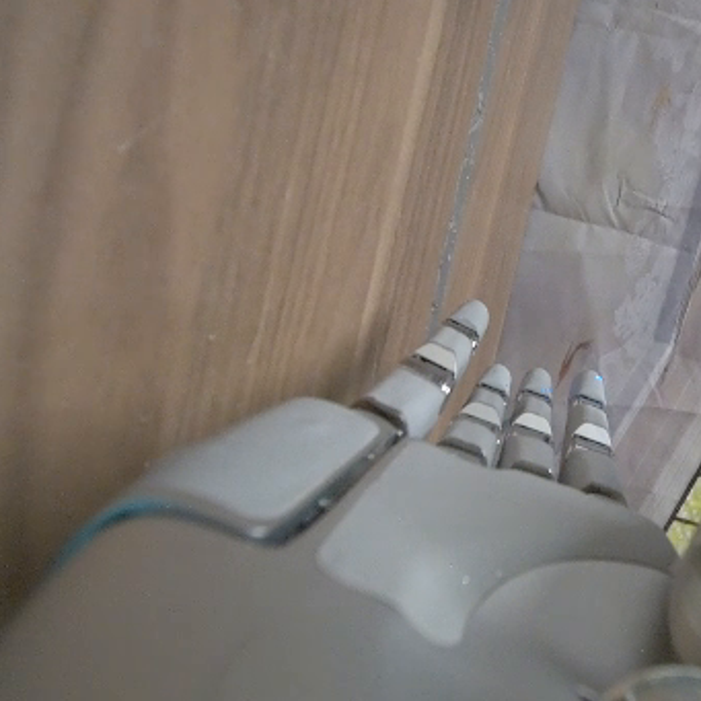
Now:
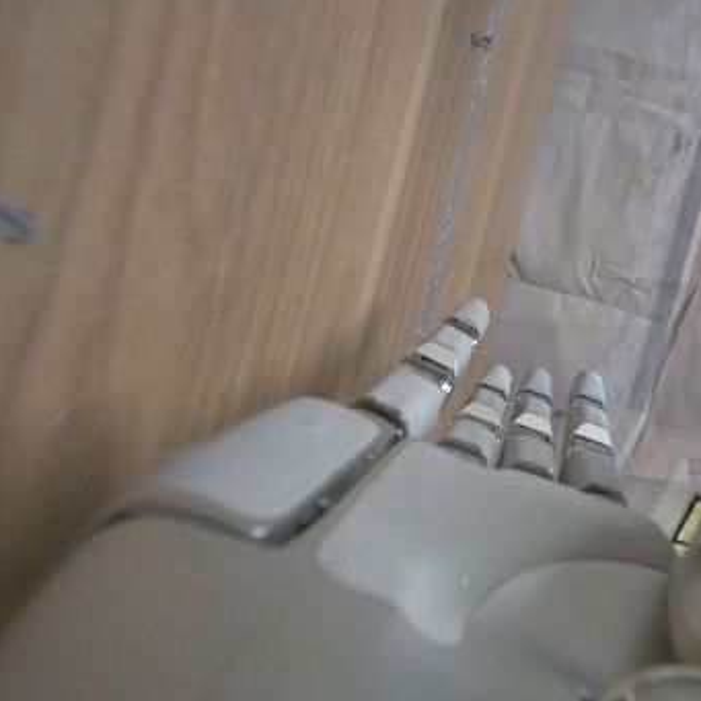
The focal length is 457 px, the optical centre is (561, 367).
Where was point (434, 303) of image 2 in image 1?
[466, 198]
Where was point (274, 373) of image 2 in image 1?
[321, 196]
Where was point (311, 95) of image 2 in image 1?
out of view
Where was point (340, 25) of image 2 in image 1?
out of view
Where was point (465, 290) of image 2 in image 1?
[493, 200]
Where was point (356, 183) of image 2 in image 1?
[397, 11]
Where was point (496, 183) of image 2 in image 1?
[524, 89]
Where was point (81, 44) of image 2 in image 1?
out of view
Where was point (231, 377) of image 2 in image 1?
[281, 178]
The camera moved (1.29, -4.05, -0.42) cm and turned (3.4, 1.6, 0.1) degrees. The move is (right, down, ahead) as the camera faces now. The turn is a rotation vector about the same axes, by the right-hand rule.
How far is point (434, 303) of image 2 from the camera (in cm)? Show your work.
In image 1: (466, 198)
Lens distortion: small, but non-square pixels can throw off triangulation
Depth ≈ 28.2 cm
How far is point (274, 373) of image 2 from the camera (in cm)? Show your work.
In image 1: (321, 196)
Lens distortion: small, but non-square pixels can throw off triangulation
Depth ≈ 14.1 cm
